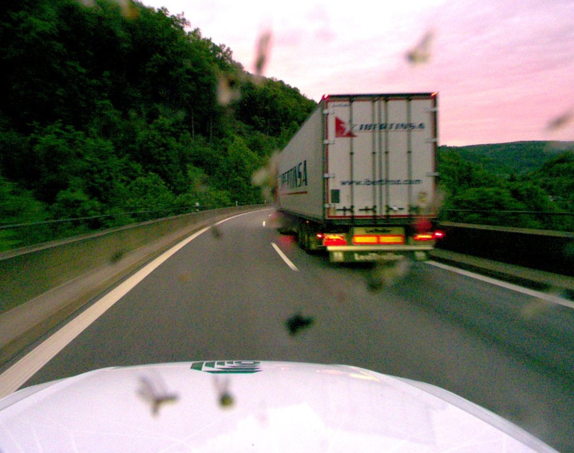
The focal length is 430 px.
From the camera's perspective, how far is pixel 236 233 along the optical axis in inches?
815

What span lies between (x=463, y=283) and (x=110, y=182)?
72.2 metres

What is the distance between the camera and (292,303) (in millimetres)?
6601

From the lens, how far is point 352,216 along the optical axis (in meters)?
9.21

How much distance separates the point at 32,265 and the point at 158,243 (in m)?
8.28

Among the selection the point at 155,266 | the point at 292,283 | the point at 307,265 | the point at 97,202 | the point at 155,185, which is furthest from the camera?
the point at 155,185

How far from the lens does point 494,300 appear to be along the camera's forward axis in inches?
278

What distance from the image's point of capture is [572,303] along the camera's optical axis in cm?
712

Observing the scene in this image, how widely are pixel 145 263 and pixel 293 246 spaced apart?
605cm

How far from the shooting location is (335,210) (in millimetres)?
9145

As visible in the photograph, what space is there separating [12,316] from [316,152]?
25.3 feet

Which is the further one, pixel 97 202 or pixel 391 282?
pixel 97 202

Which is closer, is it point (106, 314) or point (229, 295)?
point (106, 314)

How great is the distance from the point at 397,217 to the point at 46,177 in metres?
74.9

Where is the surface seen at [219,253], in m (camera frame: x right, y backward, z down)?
(-2.03, -12.47, 0.79)

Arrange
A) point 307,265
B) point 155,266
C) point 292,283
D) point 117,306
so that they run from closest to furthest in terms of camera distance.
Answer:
point 117,306 < point 292,283 < point 155,266 < point 307,265

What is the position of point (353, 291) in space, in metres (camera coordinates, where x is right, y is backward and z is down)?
(1.06, -7.51, 1.07)

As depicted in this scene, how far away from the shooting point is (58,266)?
679 cm

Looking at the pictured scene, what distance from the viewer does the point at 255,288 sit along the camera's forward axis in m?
7.62

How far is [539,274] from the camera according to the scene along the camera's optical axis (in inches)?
343

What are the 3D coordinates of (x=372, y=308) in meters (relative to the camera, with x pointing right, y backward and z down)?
(1.15, -6.38, 1.13)

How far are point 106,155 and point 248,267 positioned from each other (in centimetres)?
7219
